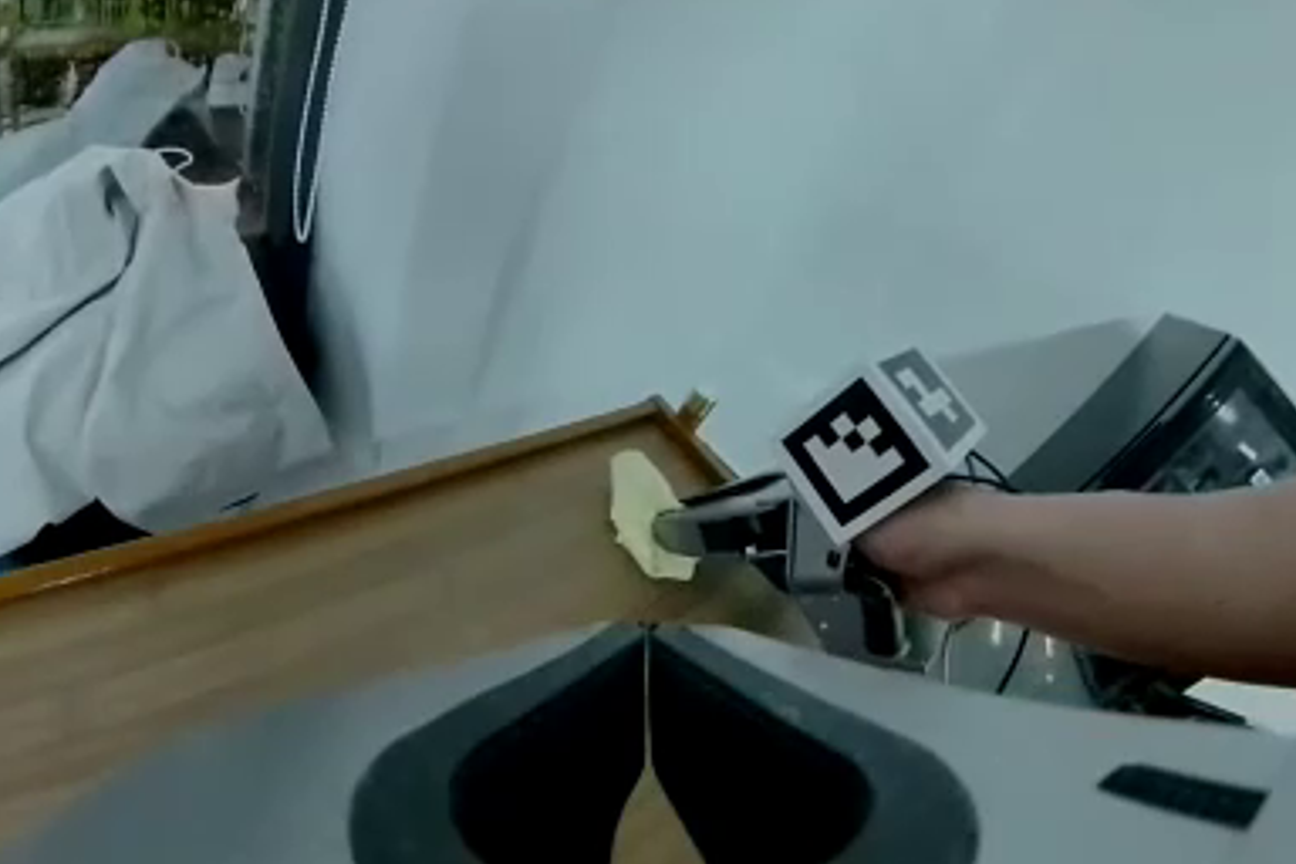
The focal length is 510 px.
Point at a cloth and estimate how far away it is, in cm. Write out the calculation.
Pixel: (646, 514)
Edge pixels: (624, 449), (665, 578)
Apparent span = sqrt((665 - 624)^2 + (578 - 449)^2) = 135 px
Physical span: about 9.6 cm
Distance = focal length * physical span / apparent span = 510 * 9.6 / 135 = 36.3 cm
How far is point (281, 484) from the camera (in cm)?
38.6
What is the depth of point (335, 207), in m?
0.458
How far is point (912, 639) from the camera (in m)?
0.243
